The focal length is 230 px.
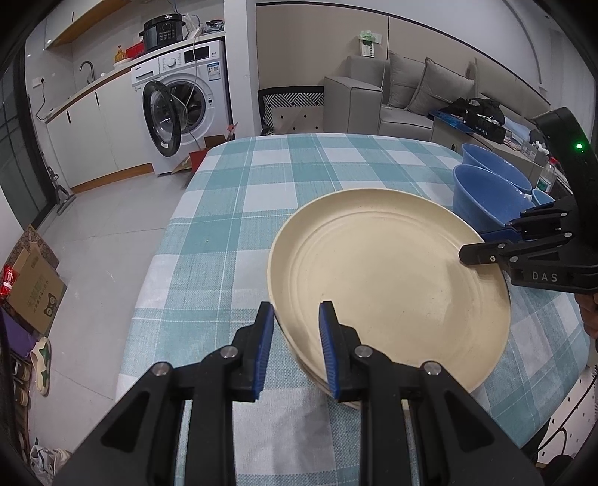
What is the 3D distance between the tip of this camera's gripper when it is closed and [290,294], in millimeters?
27

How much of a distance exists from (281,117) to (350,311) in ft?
6.329

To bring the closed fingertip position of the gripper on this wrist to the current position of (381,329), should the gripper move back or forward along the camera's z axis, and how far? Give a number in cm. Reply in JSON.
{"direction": "forward", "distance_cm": 2.1}

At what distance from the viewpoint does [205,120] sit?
1.171 m

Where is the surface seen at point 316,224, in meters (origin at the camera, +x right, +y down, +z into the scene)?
(0.017, -0.021, 0.197)

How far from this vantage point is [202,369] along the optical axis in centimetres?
6.6

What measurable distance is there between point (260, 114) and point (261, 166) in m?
1.583

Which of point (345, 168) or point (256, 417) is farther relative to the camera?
point (345, 168)

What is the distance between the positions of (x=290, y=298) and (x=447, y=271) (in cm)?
14.4

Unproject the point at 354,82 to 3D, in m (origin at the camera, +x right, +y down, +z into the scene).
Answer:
(0.355, -1.029, 1.111)

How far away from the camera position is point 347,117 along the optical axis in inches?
41.80

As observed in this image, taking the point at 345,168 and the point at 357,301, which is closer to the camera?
the point at 357,301

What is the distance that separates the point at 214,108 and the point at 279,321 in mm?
1424

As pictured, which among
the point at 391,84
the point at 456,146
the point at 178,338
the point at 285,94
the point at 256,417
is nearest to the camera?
the point at 256,417

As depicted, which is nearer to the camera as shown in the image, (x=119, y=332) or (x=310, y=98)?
(x=119, y=332)

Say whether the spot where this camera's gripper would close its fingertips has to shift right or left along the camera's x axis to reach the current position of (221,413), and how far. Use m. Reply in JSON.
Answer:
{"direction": "left", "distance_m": 0.021}

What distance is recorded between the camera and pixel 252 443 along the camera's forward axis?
4.83 inches

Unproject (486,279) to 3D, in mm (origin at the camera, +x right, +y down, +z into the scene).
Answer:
(170, 28, 154)

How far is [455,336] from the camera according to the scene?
14.1cm

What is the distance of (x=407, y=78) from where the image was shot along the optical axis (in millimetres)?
1175

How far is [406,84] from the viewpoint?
3.974 ft

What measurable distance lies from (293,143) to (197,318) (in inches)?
17.17

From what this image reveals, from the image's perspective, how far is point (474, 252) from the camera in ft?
0.517

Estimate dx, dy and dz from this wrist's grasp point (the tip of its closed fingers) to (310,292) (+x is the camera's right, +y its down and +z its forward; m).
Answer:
(0.010, -0.003, 0.033)

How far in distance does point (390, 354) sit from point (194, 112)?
1.508 metres

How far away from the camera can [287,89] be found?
4.968 ft

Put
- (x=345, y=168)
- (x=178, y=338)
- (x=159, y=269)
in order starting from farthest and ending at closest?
(x=345, y=168)
(x=159, y=269)
(x=178, y=338)
